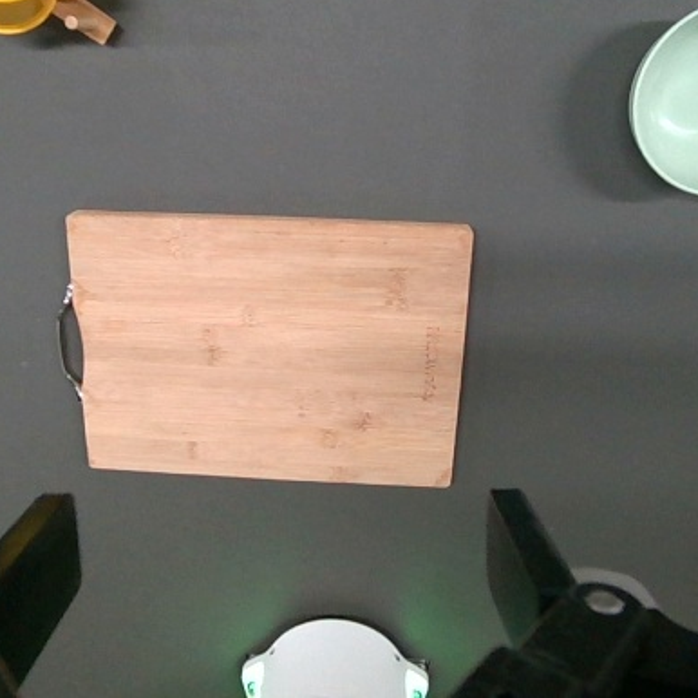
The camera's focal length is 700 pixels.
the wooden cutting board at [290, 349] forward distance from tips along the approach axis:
0.429 metres
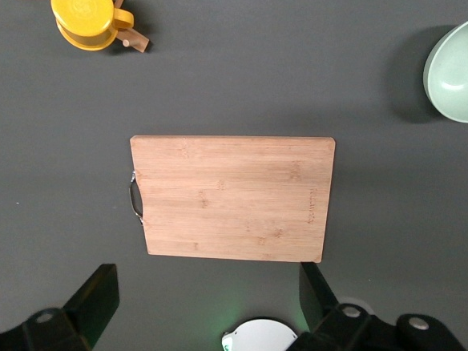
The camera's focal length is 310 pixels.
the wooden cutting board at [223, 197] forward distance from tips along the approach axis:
0.373 metres
